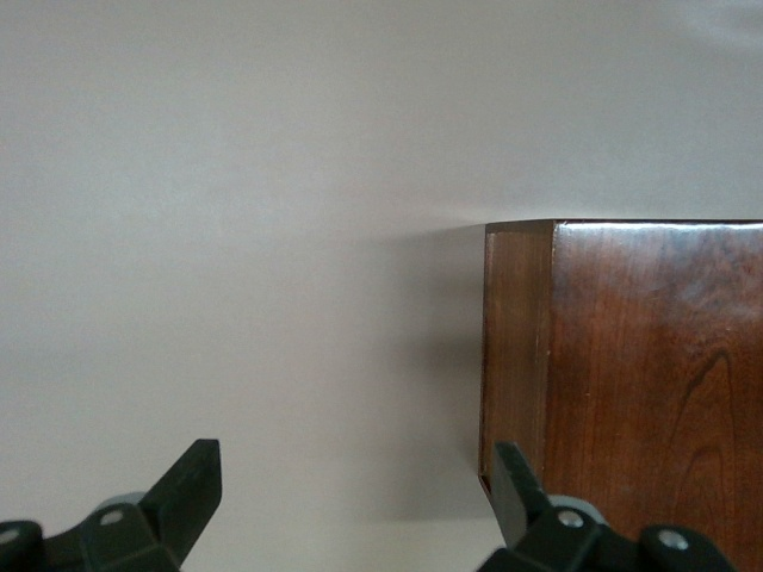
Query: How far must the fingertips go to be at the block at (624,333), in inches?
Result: About 12.5 in straight-line.
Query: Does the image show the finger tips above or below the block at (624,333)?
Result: The finger tips appear below the block at (624,333) in the image.
